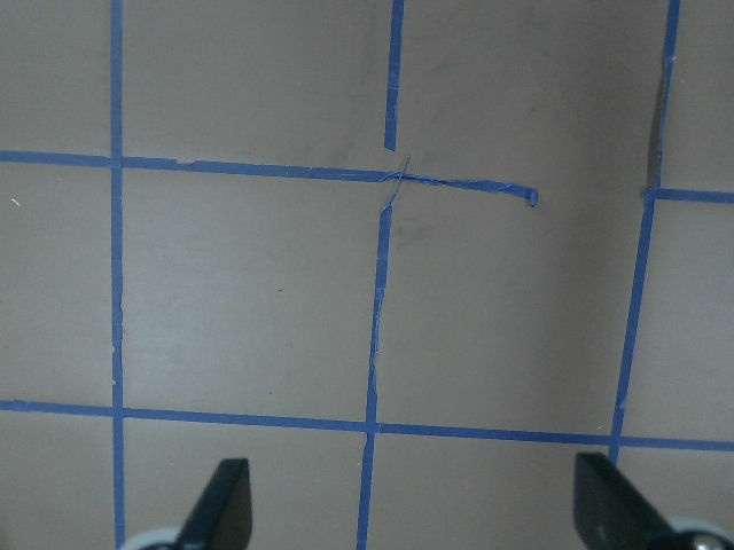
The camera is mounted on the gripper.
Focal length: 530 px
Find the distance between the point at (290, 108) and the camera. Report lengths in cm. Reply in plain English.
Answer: 46.2 centimetres or so.
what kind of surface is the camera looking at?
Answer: flat, plain grey-brown surface
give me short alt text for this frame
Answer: Wrist camera view of a bare surface marked with a grid of blue tape, some of it peeling, with dark gripper fingers at the bottom.
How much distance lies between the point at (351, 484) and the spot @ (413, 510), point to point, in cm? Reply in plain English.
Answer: Just about 6.6 centimetres.
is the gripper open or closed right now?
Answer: It's open, with the two fingers wide apart.
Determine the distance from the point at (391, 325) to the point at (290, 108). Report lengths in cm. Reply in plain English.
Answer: ~21.3 centimetres
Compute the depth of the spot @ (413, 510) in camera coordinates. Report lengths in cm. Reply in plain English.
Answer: 51.9 centimetres.
